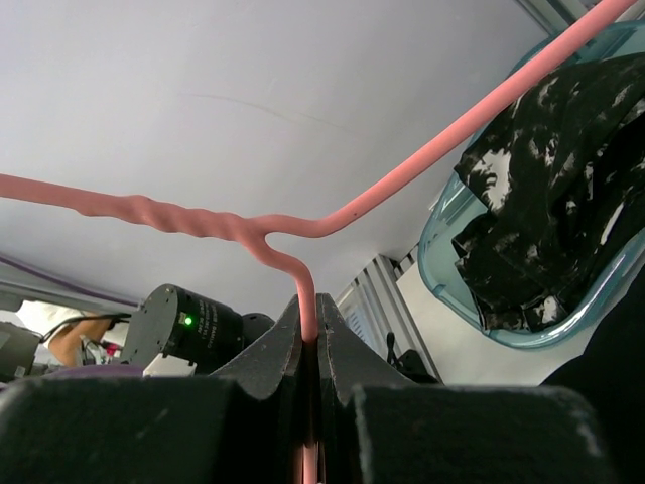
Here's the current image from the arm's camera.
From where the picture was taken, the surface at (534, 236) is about 17.4 in away.
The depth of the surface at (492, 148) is 20.0 in.
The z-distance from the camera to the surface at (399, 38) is 19.7 in.
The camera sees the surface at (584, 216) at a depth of 15.4 in.
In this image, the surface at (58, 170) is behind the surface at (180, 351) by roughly 12.3 in.
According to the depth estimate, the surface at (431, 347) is 23.5 in from the camera.
